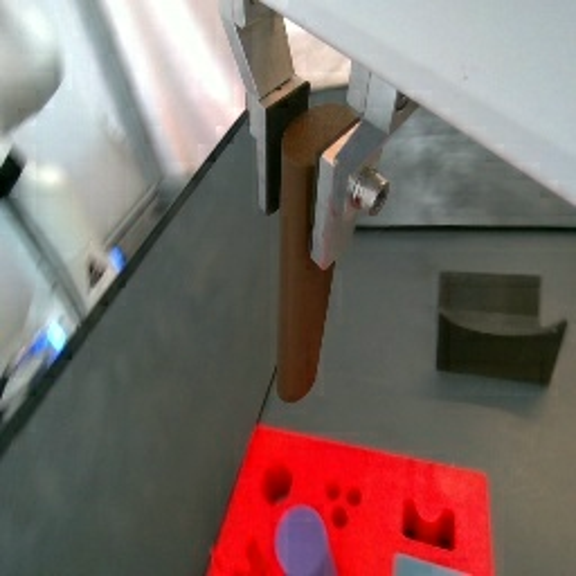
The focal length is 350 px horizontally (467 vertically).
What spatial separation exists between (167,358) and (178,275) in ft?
0.288

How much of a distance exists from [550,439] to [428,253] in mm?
267

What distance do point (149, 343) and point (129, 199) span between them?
69.8 cm

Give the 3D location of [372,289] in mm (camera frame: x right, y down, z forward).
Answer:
(143, -2, 555)

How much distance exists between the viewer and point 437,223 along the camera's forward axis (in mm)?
590

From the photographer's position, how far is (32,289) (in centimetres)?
52.5

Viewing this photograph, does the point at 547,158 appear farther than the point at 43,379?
No

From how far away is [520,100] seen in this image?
0.060 metres

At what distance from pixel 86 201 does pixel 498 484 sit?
0.937 metres

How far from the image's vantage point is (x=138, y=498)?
13.76 inches

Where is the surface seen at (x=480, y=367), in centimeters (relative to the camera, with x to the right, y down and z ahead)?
(23.8, 6.9, 41.7)

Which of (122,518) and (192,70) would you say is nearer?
(122,518)

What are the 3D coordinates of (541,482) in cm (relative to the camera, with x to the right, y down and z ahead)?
(25.5, 14.1, 34.2)

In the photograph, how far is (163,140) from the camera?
1008mm

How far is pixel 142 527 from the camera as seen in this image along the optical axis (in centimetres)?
34.4

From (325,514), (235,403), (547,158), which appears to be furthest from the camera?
(235,403)

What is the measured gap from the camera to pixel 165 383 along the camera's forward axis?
403 millimetres

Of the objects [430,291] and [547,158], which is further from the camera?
[430,291]

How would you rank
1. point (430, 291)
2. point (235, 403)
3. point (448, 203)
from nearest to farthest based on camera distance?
point (235, 403)
point (430, 291)
point (448, 203)

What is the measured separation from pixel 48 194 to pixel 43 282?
98 mm

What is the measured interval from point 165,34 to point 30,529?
2.720 feet

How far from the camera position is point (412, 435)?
15.75 inches

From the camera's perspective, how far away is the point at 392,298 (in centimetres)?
53.2
